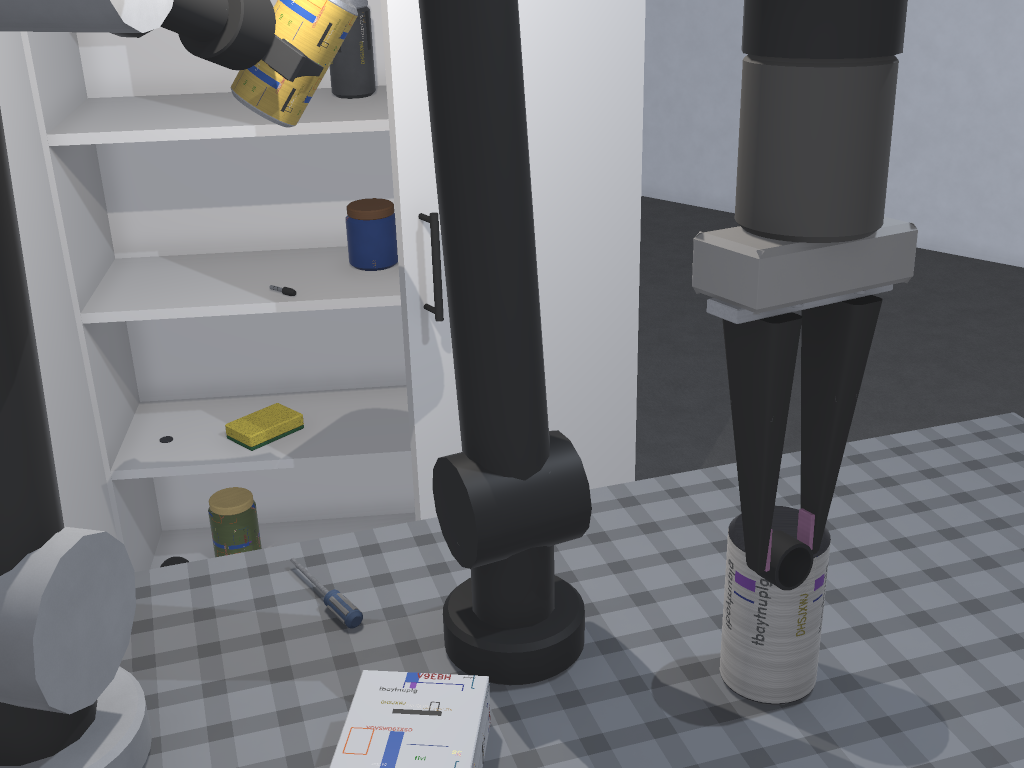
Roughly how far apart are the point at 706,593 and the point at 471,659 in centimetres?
20.6

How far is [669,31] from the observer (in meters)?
3.838

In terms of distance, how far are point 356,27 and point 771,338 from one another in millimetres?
1405

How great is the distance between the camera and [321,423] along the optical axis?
6.437 ft

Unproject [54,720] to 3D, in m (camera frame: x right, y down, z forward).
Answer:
(-0.277, 0.204, 0.721)

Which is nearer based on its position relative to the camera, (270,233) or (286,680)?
(286,680)

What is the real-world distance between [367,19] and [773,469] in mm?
1411

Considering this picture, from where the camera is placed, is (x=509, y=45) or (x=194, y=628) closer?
(x=509, y=45)

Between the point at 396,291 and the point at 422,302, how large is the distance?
9.67 inches

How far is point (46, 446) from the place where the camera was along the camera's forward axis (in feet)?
2.247

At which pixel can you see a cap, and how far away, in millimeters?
(788, 561), 544 millimeters

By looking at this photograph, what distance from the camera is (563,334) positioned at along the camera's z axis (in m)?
1.711

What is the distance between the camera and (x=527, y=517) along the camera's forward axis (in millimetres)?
786

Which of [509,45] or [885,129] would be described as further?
[509,45]

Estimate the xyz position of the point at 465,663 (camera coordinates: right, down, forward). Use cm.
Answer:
(-3.3, 19.6, 83.4)

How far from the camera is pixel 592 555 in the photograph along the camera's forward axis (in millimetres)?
977

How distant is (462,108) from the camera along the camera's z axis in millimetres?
711

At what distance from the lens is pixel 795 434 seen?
2481 millimetres
